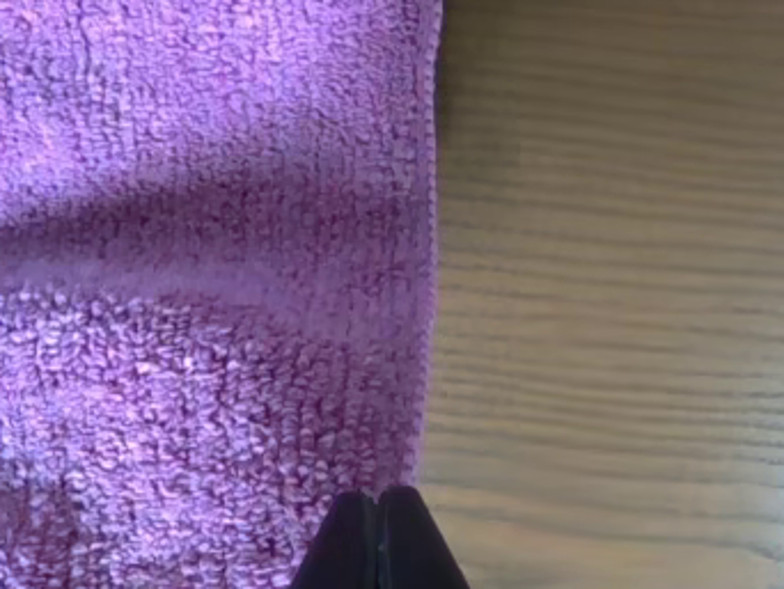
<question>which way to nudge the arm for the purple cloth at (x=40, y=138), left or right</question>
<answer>Left</answer>
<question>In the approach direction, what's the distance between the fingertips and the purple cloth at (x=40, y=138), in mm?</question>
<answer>67 millimeters</answer>
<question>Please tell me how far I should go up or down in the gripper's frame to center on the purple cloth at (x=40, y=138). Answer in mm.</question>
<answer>Up by 35 millimeters</answer>
